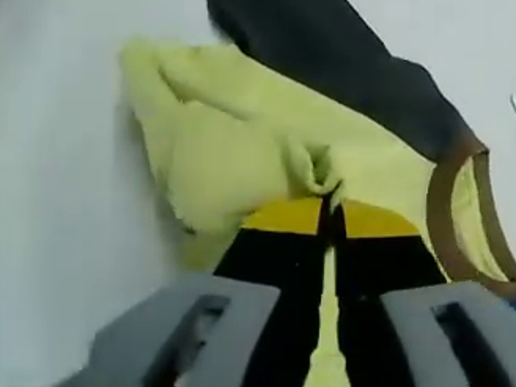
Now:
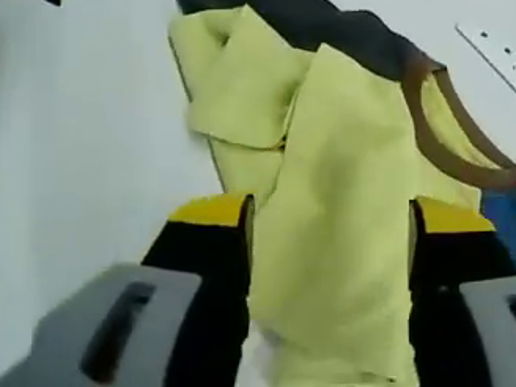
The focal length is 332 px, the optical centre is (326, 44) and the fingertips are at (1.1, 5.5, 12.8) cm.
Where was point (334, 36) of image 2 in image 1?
[375, 94]
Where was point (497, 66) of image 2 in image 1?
out of view
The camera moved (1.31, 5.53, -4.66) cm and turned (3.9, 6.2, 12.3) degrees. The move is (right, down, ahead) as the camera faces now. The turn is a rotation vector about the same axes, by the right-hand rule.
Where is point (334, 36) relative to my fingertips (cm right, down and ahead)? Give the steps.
Match in image 1: (375, 94)
Lens distortion: small
With the camera's turn undone = (375, 94) rotated by (-3.9, -6.2, -12.3) degrees = (351, 109)
Shift in y = 109 − 36 = 73 px
Pixels from centre = 109 − 44 = 65 px
Depth = (focal length × move down − pixels from centre × move ahead) ÷ shift = (332 × 5.53 − 65 × (-4.66)) ÷ 73 = (1835.96 − (-302.9)) ÷ 73 = 2138.86 ÷ 73 = 29.3 cm
Right of the camera = (x − centre x) × depth ÷ focal length = (334 − 326) × 29.3 ÷ 332 = 0.7 cm
Down from the camera = (y − centre y) × depth ÷ focal length = (36 − 44) × 29.3 ÷ 332 = -0.7 cm
From the fingertips = (right, down, depth) − fingertips = (0.7, -0.7, 29.3) − (1.1, 5.5, 12.8) = (-0.4, -6.2, 16.5) cm
Would closing now pinch that exact spot? no
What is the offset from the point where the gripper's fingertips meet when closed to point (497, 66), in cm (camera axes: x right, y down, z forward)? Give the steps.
Match in image 1: out of view, so can't triangulate
Estimated depth ≈ 31.3 cm
Right of the camera ≈ 17.9 cm
Down from the camera ≈ 2.4 cm
From the fingertips = (right, down, depth) − fingertips = (17.9, 2.4, 31.3) − (1.1, 5.5, 12.8) = (16.8, -3.1, 18.5) cm
Would closing now pinch that exact spot? no
